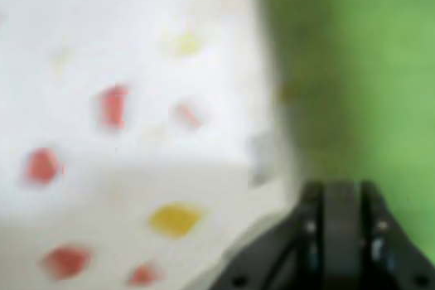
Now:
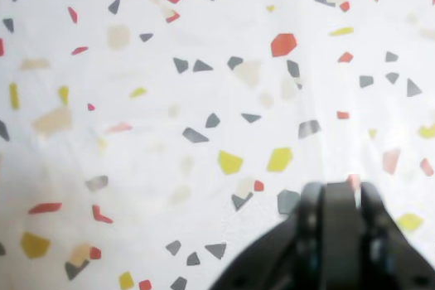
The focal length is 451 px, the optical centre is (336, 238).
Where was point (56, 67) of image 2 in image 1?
out of view
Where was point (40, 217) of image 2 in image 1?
out of view
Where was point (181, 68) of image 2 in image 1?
out of view
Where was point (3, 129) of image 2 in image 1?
out of view
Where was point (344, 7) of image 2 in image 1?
out of view
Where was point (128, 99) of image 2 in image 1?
out of view
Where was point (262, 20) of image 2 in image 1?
out of view
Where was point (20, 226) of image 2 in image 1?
out of view
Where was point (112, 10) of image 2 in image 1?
out of view
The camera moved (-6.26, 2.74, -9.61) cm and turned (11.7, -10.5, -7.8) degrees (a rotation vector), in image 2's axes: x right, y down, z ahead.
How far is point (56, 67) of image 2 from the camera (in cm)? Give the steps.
Match in image 1: out of view, so can't triangulate
Estimated depth ~ 22.0 cm
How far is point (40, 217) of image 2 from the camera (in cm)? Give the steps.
Match in image 1: out of view, so can't triangulate
Estimated depth ~ 21.4 cm
